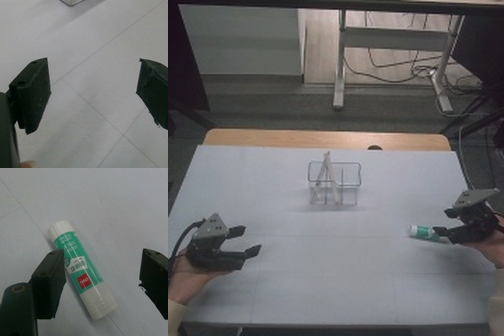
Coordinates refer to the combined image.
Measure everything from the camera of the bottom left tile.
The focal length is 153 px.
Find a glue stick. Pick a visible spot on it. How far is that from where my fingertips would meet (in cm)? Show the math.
Where the fingertips would meet: at (101, 260), depth: about 11.2 cm
Glue stick: at (81, 273), depth: about 13.7 cm
Forward = object depth - fingertip depth = 13.7 - 11.2 = 2.5 cm
Right of the fingertips: about -1.6 cm
Down from the fingertips: about 1.3 cm
Total distance = sqrt(forward^2 + right^2 + down^2) = sqrt(2.5^2 + (-1.6)^2 + 1.3^2) = 3.2 cm
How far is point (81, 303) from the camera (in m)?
0.15
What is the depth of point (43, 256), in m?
0.16
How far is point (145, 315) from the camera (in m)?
0.15
